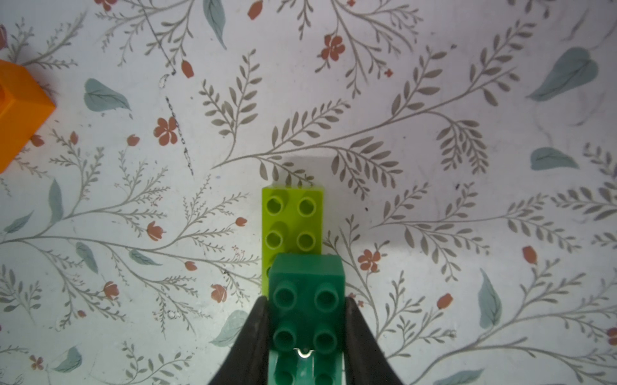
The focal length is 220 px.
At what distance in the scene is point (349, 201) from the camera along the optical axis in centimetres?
12.7

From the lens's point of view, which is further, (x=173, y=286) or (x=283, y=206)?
(x=173, y=286)

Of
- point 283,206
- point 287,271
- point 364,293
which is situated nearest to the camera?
point 287,271

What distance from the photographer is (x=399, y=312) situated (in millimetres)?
130

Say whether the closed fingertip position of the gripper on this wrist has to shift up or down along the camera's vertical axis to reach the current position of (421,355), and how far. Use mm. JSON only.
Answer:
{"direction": "down", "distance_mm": 45}

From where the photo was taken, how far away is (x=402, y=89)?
0.118 m

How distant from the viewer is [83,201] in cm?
14.5

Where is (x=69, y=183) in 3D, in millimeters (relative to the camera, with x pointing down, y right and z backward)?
(-3, -159, -144)

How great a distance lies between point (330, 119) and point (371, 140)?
0.085 feet

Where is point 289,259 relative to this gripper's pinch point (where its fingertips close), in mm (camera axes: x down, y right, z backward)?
(-21, -8, -1)

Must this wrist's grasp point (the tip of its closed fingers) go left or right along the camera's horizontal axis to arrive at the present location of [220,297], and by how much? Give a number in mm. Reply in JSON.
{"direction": "left", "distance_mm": 57}

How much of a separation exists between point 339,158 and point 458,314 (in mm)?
111

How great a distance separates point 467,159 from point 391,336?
0.106m

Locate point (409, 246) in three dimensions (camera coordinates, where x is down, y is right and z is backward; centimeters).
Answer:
(3.1, 6.0, -12.6)

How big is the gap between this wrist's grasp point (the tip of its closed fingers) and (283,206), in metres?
0.046

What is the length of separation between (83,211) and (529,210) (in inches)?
10.78

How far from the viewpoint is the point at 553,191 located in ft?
0.379

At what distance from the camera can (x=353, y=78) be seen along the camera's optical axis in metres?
0.120

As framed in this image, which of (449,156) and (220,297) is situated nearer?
(449,156)

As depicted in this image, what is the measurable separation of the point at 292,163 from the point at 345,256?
6.2cm

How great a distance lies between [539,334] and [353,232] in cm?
11.8

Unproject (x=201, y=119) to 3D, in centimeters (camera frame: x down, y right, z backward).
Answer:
(-3.9, -6.4, -13.1)

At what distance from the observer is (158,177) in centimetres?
13.7

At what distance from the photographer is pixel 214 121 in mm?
130

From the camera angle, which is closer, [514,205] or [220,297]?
[514,205]

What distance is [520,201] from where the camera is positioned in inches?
4.62

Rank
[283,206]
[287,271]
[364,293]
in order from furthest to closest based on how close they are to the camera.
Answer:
[364,293]
[283,206]
[287,271]
